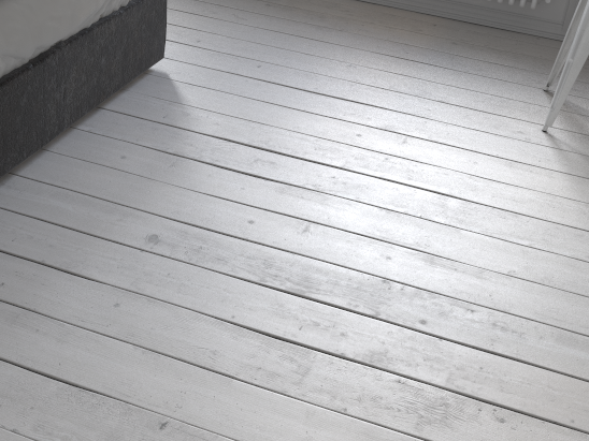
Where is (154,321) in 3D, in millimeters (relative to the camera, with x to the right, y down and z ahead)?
(-324, 233, 2202)

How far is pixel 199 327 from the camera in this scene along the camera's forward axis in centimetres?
220

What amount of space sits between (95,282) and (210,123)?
0.97 m

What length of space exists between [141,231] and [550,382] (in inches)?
42.9

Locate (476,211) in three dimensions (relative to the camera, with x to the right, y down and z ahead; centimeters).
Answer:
(53, -3, 281)

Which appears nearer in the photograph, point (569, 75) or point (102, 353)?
point (102, 353)

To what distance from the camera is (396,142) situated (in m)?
3.16

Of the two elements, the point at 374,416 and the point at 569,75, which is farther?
the point at 569,75

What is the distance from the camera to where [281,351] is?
217cm

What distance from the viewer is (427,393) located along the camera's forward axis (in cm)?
210

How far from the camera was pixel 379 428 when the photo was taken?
199 centimetres

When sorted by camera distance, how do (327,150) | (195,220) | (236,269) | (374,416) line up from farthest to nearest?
(327,150) → (195,220) → (236,269) → (374,416)

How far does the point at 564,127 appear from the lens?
3.41 m

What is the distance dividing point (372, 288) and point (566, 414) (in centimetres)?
56

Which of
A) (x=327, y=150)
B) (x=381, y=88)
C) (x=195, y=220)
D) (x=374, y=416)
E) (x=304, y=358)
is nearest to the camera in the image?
(x=374, y=416)

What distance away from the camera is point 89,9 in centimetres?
276

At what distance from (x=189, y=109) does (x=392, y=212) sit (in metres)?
0.85

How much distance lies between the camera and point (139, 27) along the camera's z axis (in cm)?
320

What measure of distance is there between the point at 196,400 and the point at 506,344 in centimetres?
76

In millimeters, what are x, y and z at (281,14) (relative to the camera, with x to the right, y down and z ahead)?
(-58, -904, 4136)

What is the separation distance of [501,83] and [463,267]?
1382 mm

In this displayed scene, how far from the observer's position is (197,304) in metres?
2.28
